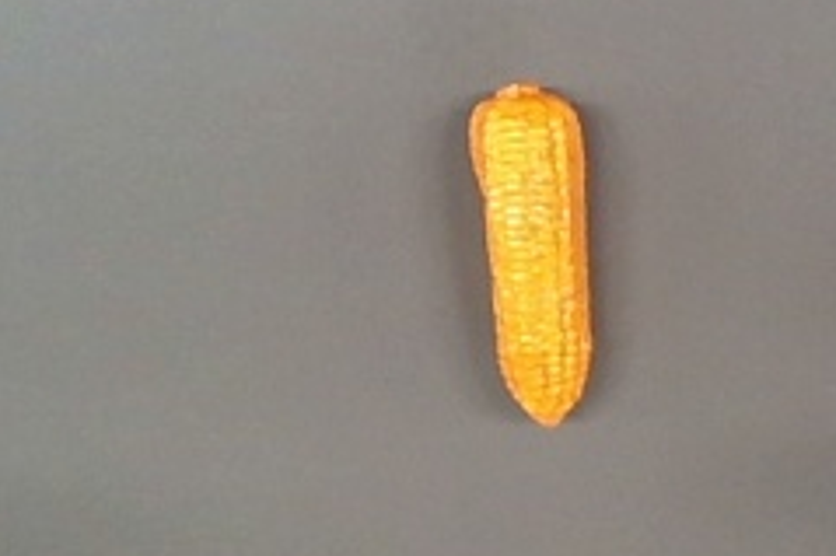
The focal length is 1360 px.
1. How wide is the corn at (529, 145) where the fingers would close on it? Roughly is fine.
Probably around 4 centimeters.
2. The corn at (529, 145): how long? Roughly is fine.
That's around 13 centimeters.
